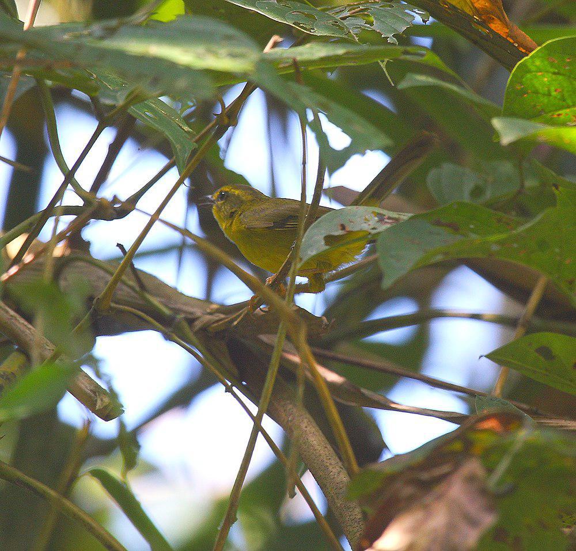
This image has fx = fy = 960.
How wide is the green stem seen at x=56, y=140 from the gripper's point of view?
0.5 centimetres
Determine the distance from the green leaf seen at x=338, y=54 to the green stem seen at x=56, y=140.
14.4 centimetres
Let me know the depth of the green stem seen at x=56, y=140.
46.1 centimetres
